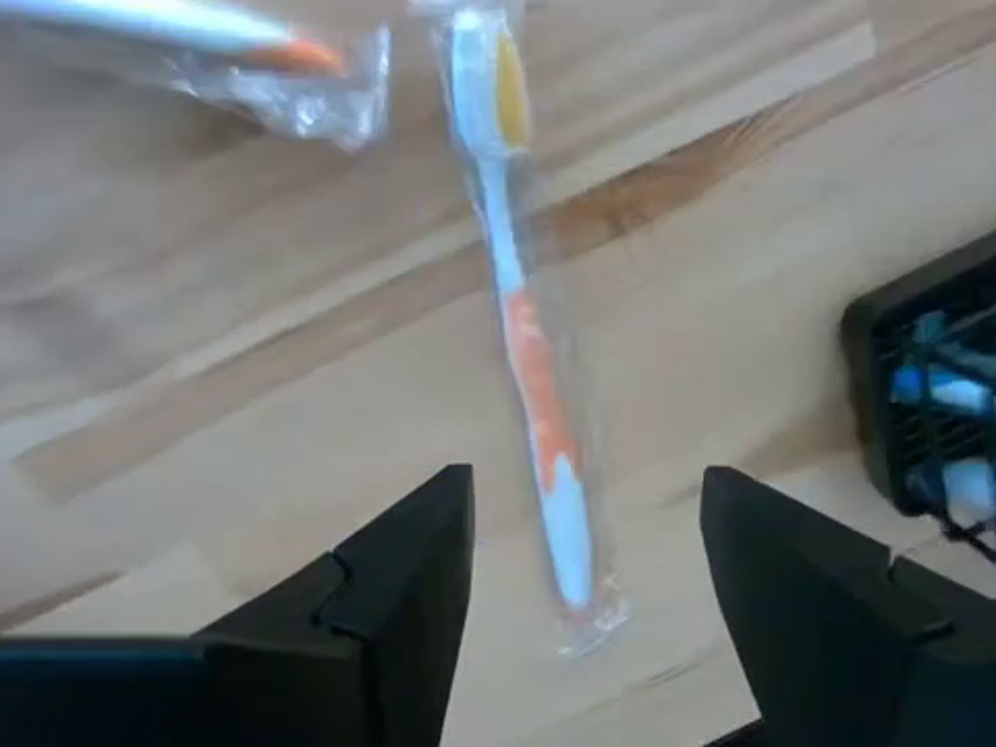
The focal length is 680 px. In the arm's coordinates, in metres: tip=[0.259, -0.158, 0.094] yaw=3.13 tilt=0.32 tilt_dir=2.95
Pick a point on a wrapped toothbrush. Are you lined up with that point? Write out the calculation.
Wrapped toothbrush: pixel (526, 353)
Going straight down, the gripper lands at: (468, 336)
Gap right in the picture ≈ 0.015 m
Gap up in the picture ≈ -0.006 m
Picture right, in the arm's axes = (cos(yaw), sin(yaw)) = (cos(3.13), sin(3.13)) = (-1.000, 0.012)
Picture up, in the arm's axes = (-sin(yaw), cos(yaw)) = (-0.012, -1.000)
Move = gap right × picture right + gap up × picture up = 0.015 × (-1.000, 0.012) + (-0.006) × (-0.012, -1.000) = (-0.015, 0.006) m
Goal = tip + move = (0.259, -0.158) + (-0.015, 0.006) = (0.244, -0.152) m
Distance to move = √((-0.015)² + 0.006²) = 0.016 m
Lined up (within 0.02 m)? 0.016 < 0.02, so yes
